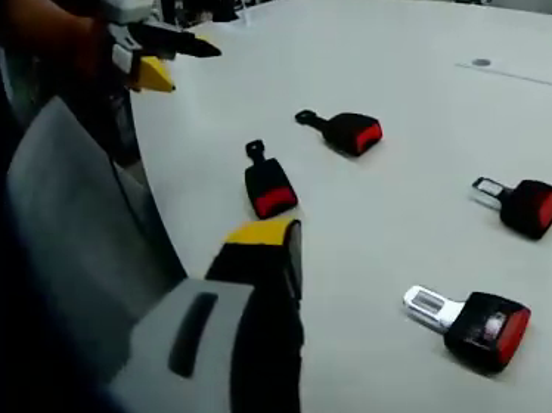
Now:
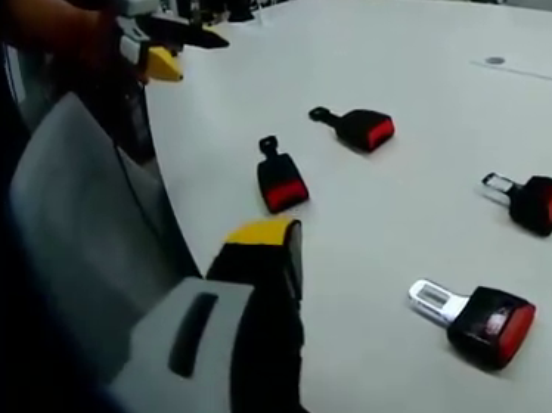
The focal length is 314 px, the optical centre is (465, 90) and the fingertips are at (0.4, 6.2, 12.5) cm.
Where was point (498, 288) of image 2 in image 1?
[493, 293]
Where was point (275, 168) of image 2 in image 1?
[263, 174]
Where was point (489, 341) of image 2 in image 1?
[487, 346]
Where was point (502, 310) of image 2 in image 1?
[498, 315]
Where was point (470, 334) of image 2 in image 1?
[468, 340]
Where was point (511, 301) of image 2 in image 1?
[506, 305]
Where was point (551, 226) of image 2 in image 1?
[542, 229]
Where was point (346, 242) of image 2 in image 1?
[337, 247]
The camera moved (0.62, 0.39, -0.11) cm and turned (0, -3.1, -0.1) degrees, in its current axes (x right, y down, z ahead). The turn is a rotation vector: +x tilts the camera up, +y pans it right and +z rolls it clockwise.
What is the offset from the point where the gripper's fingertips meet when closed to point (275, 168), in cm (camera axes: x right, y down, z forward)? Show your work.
Same point in image 1: (263, 174)
Lens distortion: too large to triangulate
Depth ≈ 28.2 cm
Right of the camera ≈ -20.3 cm
Down from the camera ≈ 8.4 cm
From the fingertips = (right, down, depth) - fingertips = (-20.3, 8.4, 28.2) - (0.4, 6.2, 12.5) = (-20.7, 2.2, 15.7) cm
Would closing now pinch that exact spot? no
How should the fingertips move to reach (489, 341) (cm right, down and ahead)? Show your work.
Same point in image 1: (487, 346)
Lens distortion: large, but it has little effect on this depth
With the camera's turn undone = (487, 346) rotated by (0, 3.1, 0.1) degrees = (504, 347)
Disparity in x = 504 - 489 = 15 px
Pixels from centre = 504 - 465 = 39 px
Depth = (focal length · move right - pixels from centre · move ahead) / disparity = (314 · 0.62 - 39 · (-0.11)) / 15 = (194.68 - (-4.29)) / 15 = 198.97 / 15 = 13.3 cm
Right of the camera ≈ 1.3 cm
Down from the camera ≈ 14.0 cm
From the fingertips = (right, down, depth) - fingertips = (1.3, 14.0, 13.3) - (0.4, 6.2, 12.5) = (0.9, 7.8, 0.8) cm
Would closing now pinch that exact spot? no
